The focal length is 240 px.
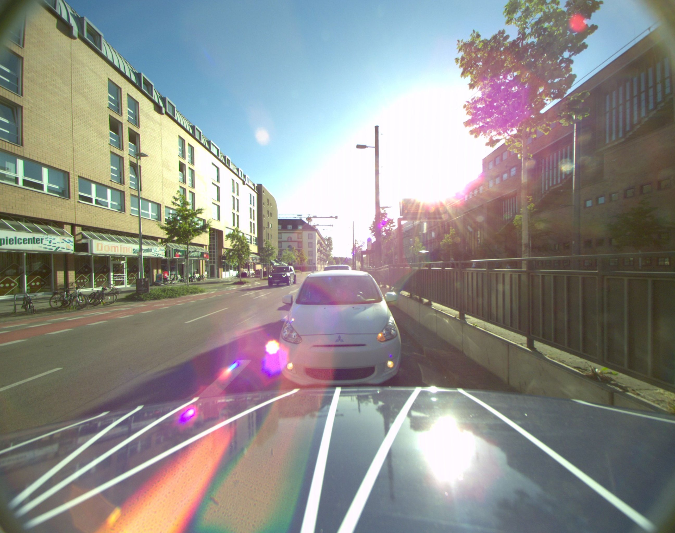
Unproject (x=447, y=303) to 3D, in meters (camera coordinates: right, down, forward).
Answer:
(2.03, 0.65, 4.45)

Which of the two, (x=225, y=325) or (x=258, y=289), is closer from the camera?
(x=225, y=325)

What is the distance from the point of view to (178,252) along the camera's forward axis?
24.8 metres

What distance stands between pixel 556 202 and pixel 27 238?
52.5 metres

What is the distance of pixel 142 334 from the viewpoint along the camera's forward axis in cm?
654

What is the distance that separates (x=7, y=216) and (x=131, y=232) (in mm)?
6972

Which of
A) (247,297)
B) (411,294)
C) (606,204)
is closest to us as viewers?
(411,294)

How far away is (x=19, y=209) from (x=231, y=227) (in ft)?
82.7

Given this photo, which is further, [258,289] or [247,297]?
[258,289]

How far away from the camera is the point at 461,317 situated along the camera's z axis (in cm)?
387

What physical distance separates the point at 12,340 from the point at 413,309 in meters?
10.9

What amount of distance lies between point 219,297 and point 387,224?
12341 mm

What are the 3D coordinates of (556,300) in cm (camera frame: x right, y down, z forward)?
(199, 29, 216)

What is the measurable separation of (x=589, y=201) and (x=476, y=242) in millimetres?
22902

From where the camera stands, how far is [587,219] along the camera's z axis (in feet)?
84.7

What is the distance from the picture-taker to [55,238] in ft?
46.3

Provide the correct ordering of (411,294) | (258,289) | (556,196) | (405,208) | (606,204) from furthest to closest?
(556,196) > (606,204) > (258,289) > (405,208) > (411,294)

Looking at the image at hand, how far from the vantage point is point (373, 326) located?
3156mm

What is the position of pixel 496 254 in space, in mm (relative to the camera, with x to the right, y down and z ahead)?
(25424, -2333, 38220)

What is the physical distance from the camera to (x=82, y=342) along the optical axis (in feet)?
19.6

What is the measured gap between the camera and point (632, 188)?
71.6 feet

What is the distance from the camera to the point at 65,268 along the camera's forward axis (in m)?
15.7

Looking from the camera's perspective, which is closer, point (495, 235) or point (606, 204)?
point (606, 204)
